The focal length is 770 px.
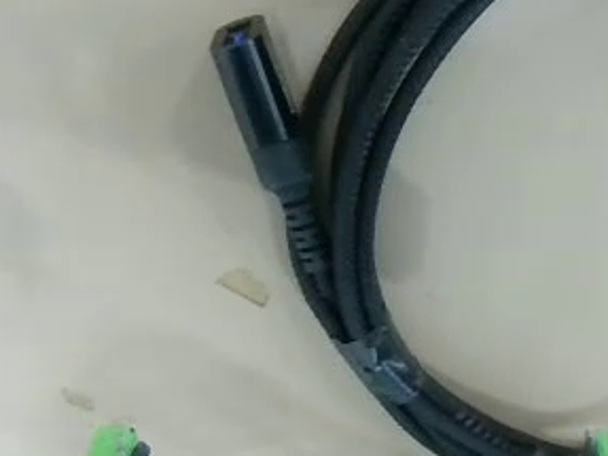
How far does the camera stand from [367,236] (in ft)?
0.520

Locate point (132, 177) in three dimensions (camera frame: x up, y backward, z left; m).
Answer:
(0.011, -0.168, 0.038)

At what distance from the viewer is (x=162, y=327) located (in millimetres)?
185

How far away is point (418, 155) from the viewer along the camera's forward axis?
0.531 feet

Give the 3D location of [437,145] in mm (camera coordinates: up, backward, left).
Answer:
(17, -160, -28)

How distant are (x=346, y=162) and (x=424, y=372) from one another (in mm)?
60

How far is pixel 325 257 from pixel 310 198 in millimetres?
15

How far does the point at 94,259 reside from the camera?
17.8 centimetres

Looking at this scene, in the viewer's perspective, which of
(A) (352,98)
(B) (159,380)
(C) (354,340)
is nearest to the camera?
(A) (352,98)

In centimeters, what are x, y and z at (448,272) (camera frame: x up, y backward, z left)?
(-1.0, -17.4, -3.3)

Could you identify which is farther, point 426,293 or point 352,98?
point 426,293

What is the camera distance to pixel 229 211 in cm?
17.0

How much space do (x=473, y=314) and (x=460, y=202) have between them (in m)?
0.030

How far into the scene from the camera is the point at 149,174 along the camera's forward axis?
0.167m

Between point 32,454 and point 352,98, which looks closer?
point 352,98

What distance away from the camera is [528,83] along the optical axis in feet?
0.501

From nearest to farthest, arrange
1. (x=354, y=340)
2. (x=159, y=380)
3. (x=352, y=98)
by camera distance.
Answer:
(x=352, y=98) → (x=354, y=340) → (x=159, y=380)

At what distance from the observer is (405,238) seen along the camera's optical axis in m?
0.170

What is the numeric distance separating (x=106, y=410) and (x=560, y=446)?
12.1cm

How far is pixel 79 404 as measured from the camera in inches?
7.78

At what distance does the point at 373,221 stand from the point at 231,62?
4.4cm

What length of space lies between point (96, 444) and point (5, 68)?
0.084 meters
